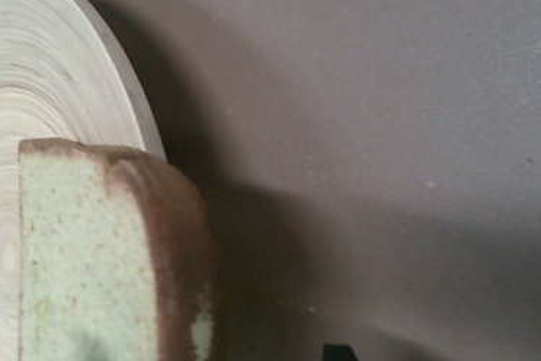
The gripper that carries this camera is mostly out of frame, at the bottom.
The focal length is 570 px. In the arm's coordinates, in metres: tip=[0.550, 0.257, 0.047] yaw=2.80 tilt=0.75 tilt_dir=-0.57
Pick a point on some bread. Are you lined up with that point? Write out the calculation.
Bread: pixel (119, 360)
Going straight down, the gripper lands at: (163, 360)
Gap right in the picture ≈ -0.009 m
Gap up in the picture ≈ 0.000 m
Picture right, in the arm's axes = (cos(yaw), sin(yaw)) = (cos(2.80), sin(2.80)) = (-0.942, 0.335)
Picture up, in the arm's axes = (-sin(yaw), cos(yaw)) = (-0.335, -0.942)
Move = gap right × picture right + gap up × picture up = -0.009 × (-0.942, 0.335) + 0.000 × (-0.335, -0.942) = (0.008, -0.003) m
New position = tip + move = (0.550, 0.257) + (0.008, -0.003) = (0.558, 0.254) m
Distance to move = √(0.008² + (-0.003)²) = 0.009 m
Lined up (within 0.02 m)? 0.009 < 0.02, so yes
